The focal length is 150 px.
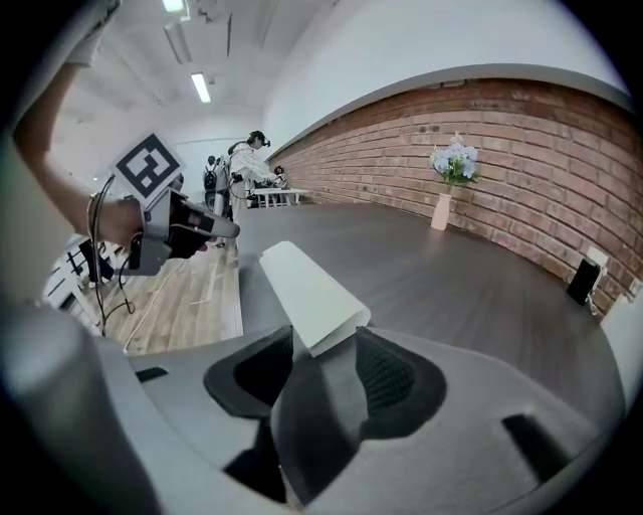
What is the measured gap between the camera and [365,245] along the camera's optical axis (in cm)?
31.5

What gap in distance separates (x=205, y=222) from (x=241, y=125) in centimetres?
489.8

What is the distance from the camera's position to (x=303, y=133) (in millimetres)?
1482

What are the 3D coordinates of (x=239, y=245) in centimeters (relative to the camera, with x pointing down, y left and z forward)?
(-1.4, 17.7, 29.8)

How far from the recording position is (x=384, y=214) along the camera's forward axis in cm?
63.6

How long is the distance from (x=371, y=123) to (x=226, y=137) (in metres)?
4.25

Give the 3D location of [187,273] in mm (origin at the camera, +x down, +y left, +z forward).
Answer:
(222, 1480, 1321)

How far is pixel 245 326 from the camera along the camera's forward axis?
0.434 ft

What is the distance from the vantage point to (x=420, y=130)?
56.8 centimetres

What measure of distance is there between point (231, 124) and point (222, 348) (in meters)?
5.08

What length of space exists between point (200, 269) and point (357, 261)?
1.84 metres

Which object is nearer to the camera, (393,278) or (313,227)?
(393,278)

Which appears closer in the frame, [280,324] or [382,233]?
[280,324]

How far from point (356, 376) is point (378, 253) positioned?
8.81 inches

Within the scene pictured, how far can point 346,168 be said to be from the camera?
1.15 m

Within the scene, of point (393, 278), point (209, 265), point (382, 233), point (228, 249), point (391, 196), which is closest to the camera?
point (393, 278)

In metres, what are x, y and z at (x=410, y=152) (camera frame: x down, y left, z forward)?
(-0.536, -0.465, 0.660)

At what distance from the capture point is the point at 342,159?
117.0cm

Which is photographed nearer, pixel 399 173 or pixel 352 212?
pixel 352 212

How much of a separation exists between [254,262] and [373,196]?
0.94 meters

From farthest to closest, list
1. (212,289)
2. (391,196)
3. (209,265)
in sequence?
(209,265) > (212,289) > (391,196)

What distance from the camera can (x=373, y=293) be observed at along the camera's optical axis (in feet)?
0.60

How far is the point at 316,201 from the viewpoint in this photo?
5.590ft
